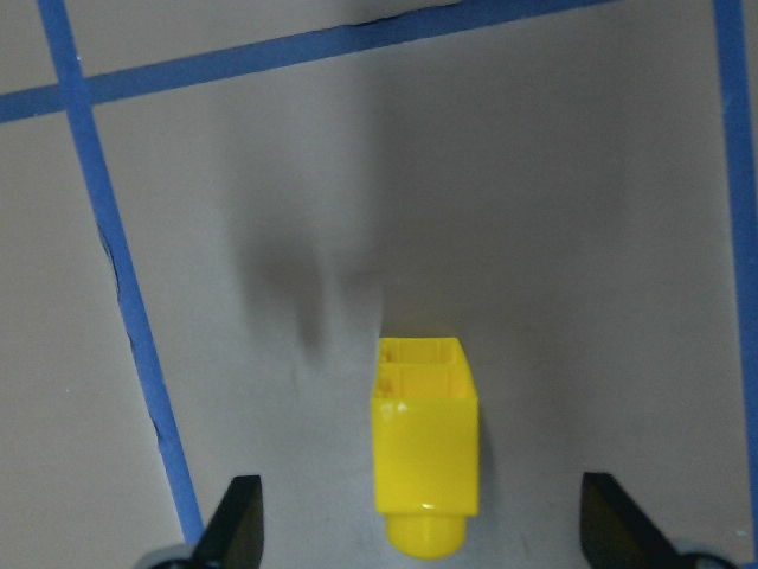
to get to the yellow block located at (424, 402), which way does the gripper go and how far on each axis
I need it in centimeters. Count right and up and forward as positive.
[+0.0, +2.5, -0.3]

